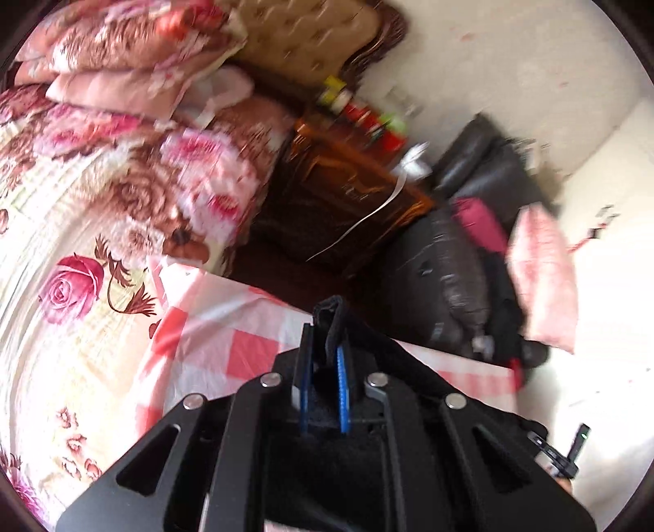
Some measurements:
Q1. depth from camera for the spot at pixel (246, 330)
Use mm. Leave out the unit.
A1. 272

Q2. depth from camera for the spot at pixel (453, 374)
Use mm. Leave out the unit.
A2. 428

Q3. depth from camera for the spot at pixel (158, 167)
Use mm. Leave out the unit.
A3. 461

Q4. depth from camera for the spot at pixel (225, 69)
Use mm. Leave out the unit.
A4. 712

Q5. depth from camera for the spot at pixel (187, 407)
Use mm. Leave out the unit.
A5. 62

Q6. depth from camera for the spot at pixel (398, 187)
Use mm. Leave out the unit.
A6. 849

